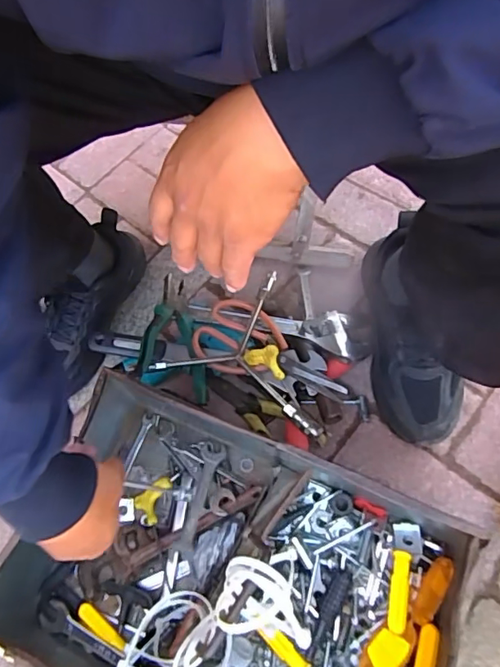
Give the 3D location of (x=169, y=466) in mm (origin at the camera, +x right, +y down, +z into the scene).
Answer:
(-105, 169, 673)

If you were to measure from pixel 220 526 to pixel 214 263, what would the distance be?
1.214ft

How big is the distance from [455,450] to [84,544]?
0.457 metres

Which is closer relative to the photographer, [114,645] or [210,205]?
[210,205]

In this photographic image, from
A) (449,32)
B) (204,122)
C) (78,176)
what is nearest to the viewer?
(449,32)

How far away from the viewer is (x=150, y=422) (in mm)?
698

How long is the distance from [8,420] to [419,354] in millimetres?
479

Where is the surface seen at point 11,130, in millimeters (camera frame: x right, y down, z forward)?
(-149, -127, 299)

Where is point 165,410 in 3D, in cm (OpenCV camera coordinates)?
(-11.3, 9.9, 68.4)

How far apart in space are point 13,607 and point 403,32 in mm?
639

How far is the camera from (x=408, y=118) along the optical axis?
24.8 centimetres

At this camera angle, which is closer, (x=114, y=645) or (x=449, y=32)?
(x=449, y=32)

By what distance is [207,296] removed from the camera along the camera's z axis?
0.786 metres

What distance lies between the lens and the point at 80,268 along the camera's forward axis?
0.663 m

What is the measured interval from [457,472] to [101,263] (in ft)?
1.713

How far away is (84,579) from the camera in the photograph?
0.610 metres

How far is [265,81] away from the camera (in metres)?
0.254

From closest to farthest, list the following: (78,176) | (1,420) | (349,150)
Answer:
(349,150), (1,420), (78,176)

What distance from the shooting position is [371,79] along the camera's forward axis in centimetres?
23.9

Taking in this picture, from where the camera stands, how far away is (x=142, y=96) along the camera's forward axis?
462 millimetres

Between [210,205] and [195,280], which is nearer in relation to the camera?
[210,205]

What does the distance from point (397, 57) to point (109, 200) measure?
2.399 ft

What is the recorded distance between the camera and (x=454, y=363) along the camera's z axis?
0.553m
